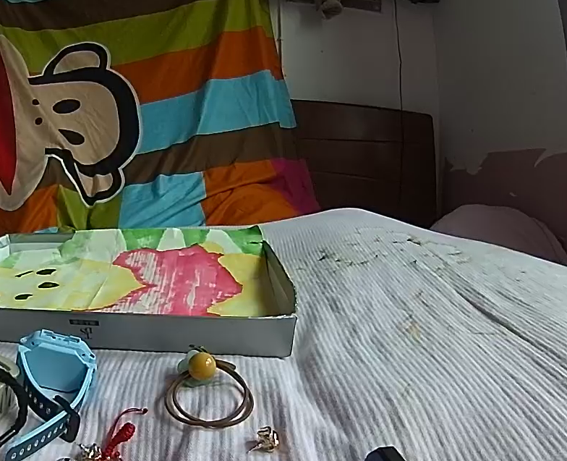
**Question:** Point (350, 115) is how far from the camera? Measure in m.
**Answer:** 1.80 metres

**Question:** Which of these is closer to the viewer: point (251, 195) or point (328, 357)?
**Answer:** point (328, 357)

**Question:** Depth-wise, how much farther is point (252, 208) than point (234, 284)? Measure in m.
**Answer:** 0.91 metres

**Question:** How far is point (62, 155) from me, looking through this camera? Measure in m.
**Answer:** 1.36 metres

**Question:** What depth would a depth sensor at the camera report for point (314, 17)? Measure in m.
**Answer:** 1.78 metres

